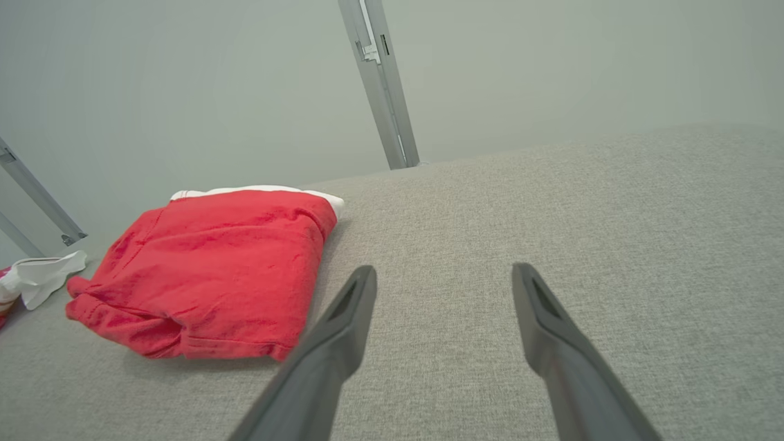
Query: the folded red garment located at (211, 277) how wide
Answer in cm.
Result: About 16.8 cm, judging by the image.
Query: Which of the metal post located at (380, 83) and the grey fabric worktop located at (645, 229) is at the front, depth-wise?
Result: The grey fabric worktop, it seems.
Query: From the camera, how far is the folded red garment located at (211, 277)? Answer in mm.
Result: Roughly 226 mm from the viewpoint.
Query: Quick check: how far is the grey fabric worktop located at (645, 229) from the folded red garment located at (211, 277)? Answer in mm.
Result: 309 mm
